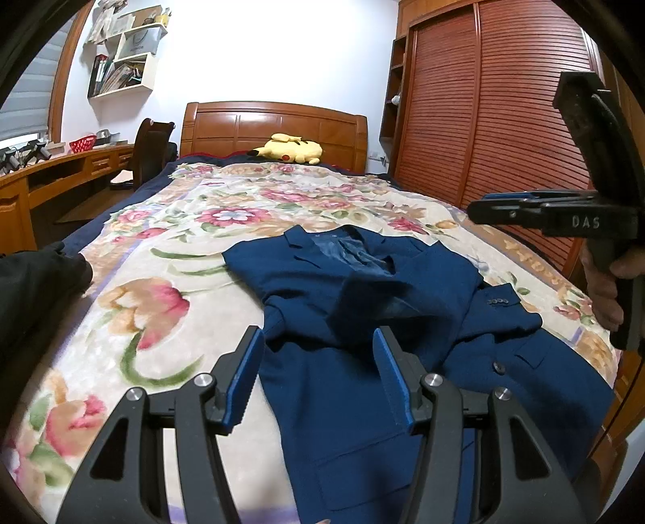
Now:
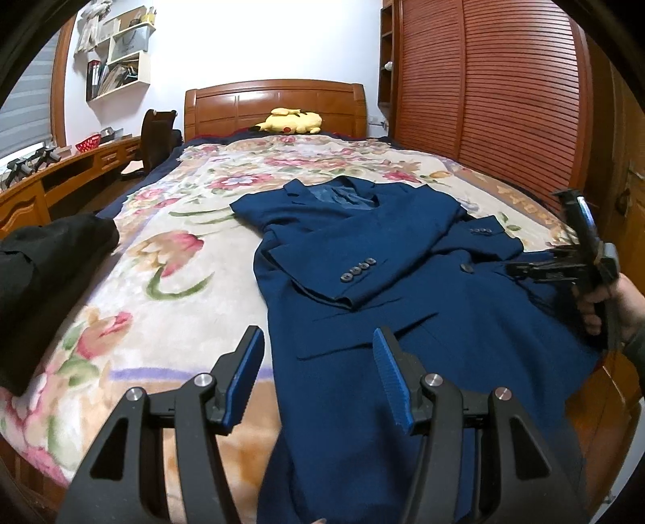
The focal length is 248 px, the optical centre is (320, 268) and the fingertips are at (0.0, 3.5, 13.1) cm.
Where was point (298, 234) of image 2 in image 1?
[306, 312]
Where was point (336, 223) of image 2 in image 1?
[347, 292]
